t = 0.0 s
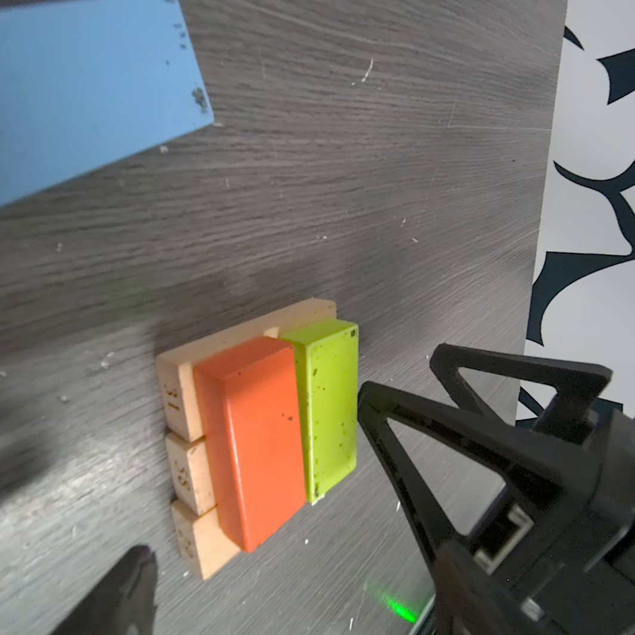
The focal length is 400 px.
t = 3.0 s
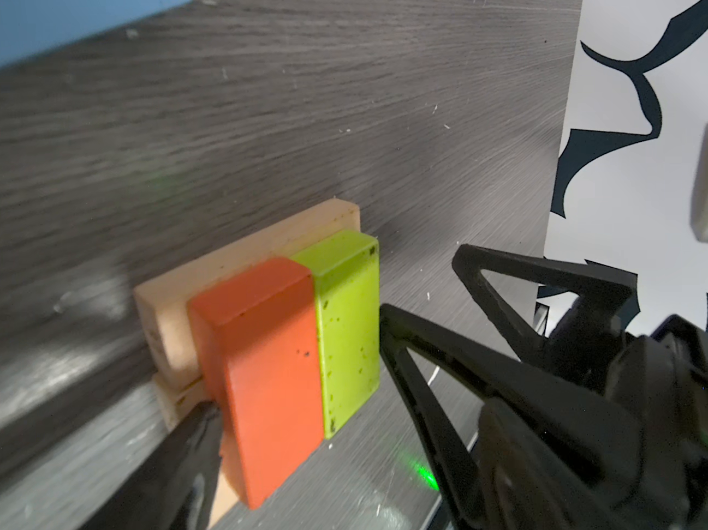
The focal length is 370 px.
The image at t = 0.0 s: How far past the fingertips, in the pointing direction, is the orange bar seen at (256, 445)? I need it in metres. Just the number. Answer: 0.034
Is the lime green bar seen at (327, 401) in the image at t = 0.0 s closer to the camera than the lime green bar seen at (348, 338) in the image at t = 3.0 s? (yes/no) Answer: No
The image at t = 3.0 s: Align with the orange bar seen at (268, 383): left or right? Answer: left
